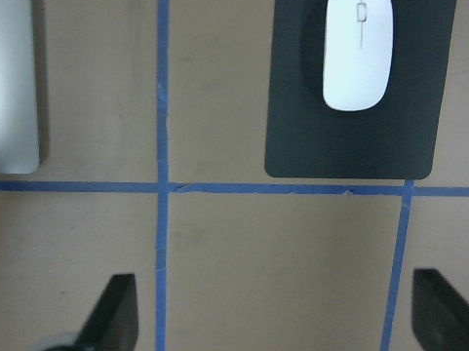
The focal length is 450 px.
The picture puts the mouse at a depth of 14.6 inches.
Centering the claw on the mouse means moving it 3.3 inches to the right and 4.6 inches up.
